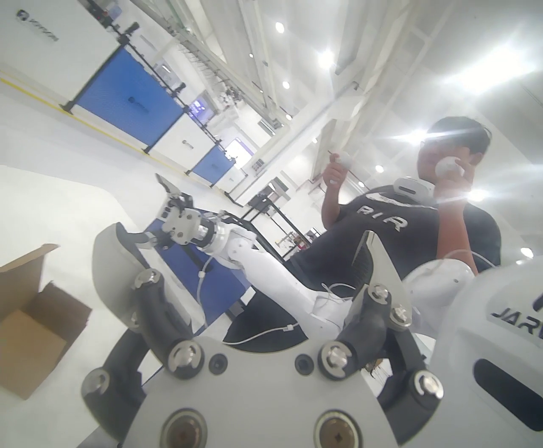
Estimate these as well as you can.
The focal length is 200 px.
Q1. Which sits further from the lens, the spot at pixel column 106, row 160 or the spot at pixel column 437, row 29?
A1. the spot at pixel column 437, row 29

Q2. What's the distance between the spot at pixel column 81, row 240 and the spot at pixel column 465, row 29, in cm? No need to be exact.
A2. roughly 576 cm

Q3. Which is further off, the spot at pixel column 289, row 181 or the spot at pixel column 128, row 402?
A3. the spot at pixel column 289, row 181

